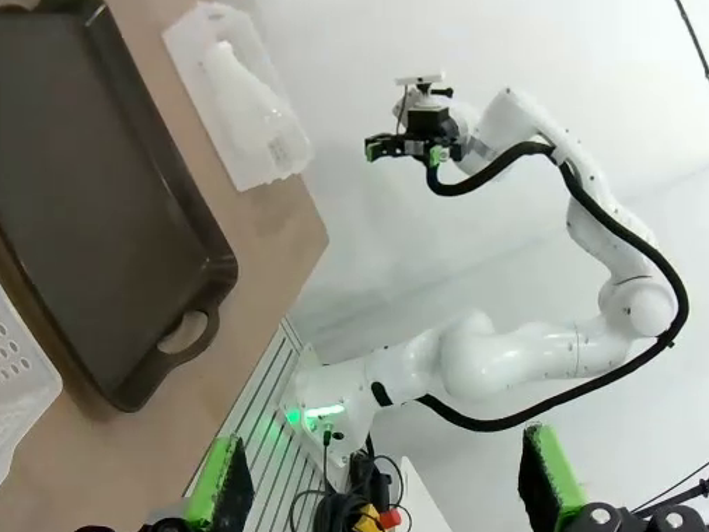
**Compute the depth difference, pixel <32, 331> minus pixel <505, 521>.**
-1.69 metres

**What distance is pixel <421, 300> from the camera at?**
1.80 metres

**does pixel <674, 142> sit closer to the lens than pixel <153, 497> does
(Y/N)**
N

